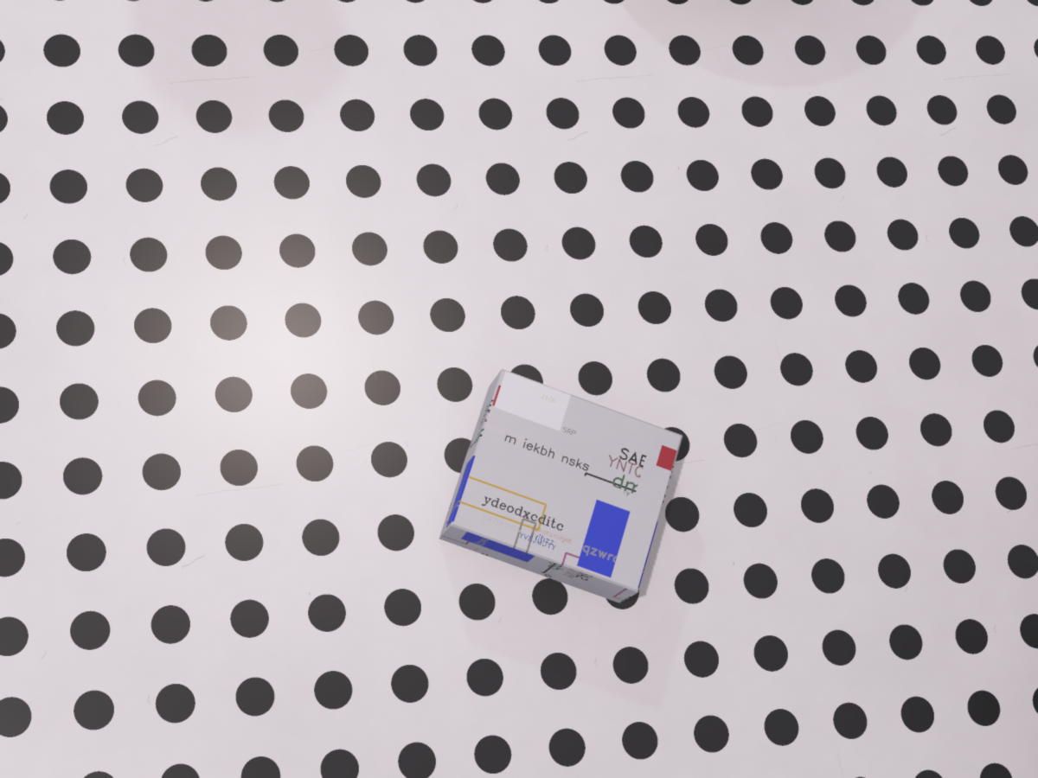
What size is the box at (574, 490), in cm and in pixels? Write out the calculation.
Real size ≈ 8.5 cm
Opposite edges: (467, 452), (657, 520)
Size in pixels = √((657 − 467)² + (520 − 452)²) = 202 px
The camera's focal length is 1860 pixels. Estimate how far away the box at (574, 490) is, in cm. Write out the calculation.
Depth = focal length × real size ÷ size in pixels = 1860 × 8.5 ÷ 202 = 78.3 cm
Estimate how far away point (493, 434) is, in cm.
77.5
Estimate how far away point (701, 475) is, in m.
0.821
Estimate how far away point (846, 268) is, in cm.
86.6
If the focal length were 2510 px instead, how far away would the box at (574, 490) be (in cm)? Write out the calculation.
Depth = focal length × real size ÷ size in pixels = 2510 × 8.5 ÷ 202 = 105.6 cm
